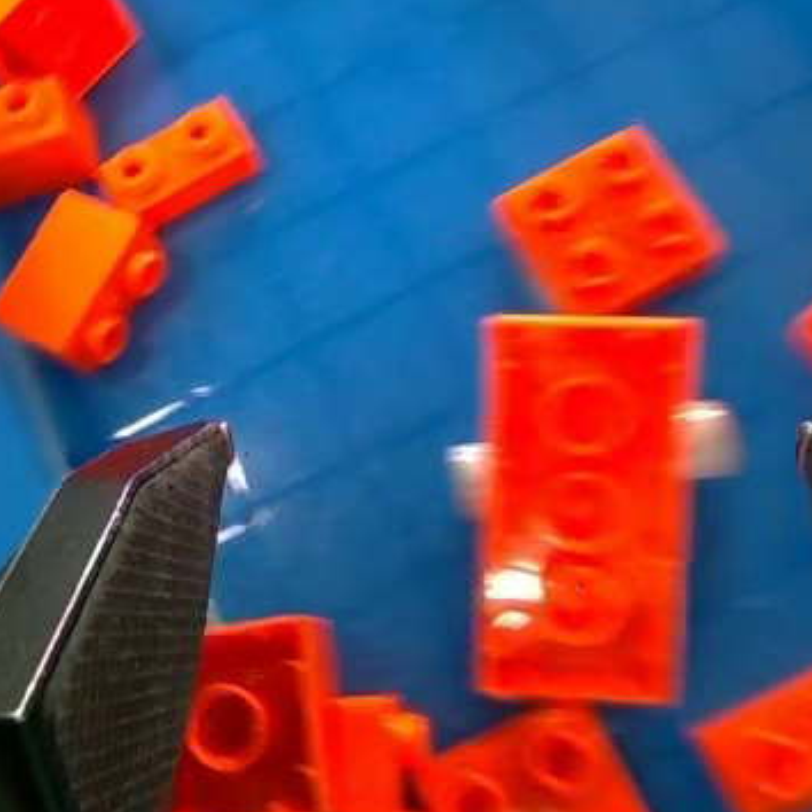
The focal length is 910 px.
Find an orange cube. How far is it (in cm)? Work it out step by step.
Position in the image: (95, 258)
Endpoints: (44, 349), (122, 212)
Span in pixels = sqrt((122 - 44)^2 + (349 - 212)^2) = 158 px
Real span ≈ 3.1 cm
Distance from the camera = focal length * real span / span in pixels = 910 * 3.1 / 158 = 17.9 cm
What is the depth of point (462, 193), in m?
0.188
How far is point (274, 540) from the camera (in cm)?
17.0
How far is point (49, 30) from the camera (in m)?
0.193
